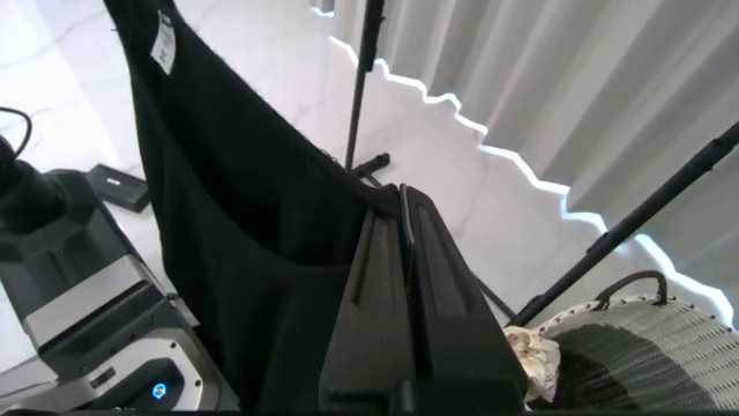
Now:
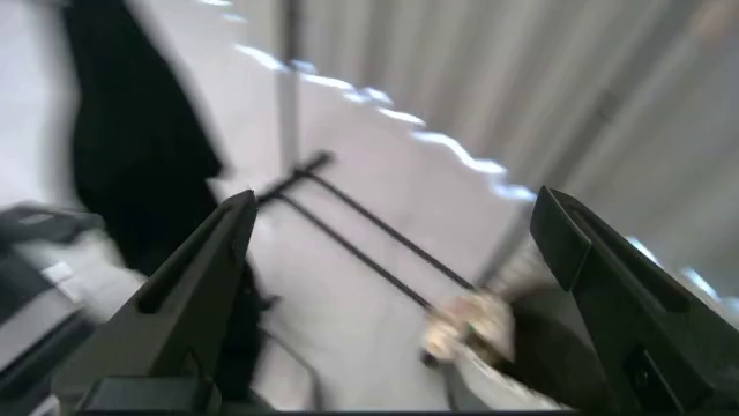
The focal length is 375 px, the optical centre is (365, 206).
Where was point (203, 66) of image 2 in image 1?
[283, 51]
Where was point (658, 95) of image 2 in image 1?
out of view
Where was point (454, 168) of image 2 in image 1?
[516, 187]
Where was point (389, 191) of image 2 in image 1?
[445, 200]
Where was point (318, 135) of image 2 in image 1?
[382, 133]
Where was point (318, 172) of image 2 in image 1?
[376, 170]
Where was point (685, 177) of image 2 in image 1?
out of view
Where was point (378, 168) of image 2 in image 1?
[437, 175]
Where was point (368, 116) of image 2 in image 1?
[435, 121]
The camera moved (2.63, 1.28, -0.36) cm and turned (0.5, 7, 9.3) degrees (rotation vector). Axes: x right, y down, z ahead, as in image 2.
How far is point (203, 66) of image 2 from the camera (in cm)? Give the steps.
In image 1: (283, 51)
Lens distortion: small
Corrected for the turn = (283, 51) rotated by (-0.5, -7, -9.3) degrees = (209, 68)
Disparity in x = 209 - 203 = 6 px, too small to triangulate
Estimated depth: about 168.1 cm
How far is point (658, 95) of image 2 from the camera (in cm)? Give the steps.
In image 1: out of view, so can't triangulate
Estimated depth: about 89.4 cm
